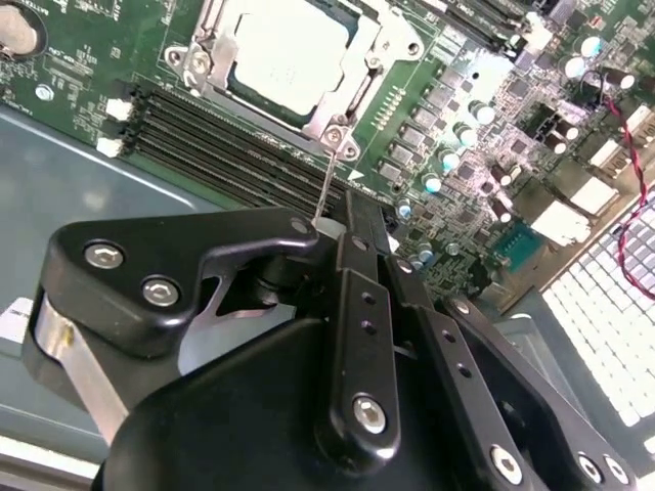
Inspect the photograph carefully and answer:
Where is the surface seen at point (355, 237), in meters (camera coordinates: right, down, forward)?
(0.009, -0.002, 0.122)

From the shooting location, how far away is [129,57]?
0.188 metres

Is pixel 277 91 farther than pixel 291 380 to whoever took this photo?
Yes

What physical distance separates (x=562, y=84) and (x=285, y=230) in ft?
0.531

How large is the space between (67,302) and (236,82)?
0.474ft

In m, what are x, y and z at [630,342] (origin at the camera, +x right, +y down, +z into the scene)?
(0.118, 0.038, 0.155)

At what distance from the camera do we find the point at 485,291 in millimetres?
223

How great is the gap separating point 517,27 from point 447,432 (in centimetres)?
16.5

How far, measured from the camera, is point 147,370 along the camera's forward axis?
0.226ft

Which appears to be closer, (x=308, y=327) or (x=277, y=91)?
(x=308, y=327)

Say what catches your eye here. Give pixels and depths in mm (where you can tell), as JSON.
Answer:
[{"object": "thin wire-like probe", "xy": [326, 184]}, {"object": "cpu", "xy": [282, 56], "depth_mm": 178}]

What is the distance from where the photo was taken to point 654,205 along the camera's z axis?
0.172m

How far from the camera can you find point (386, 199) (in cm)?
22.2

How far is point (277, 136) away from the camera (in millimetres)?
204

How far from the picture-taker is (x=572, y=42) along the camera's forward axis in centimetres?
17.8

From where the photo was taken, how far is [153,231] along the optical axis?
0.274 ft

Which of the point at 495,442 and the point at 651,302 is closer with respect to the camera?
the point at 495,442

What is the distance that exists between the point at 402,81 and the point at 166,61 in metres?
0.110
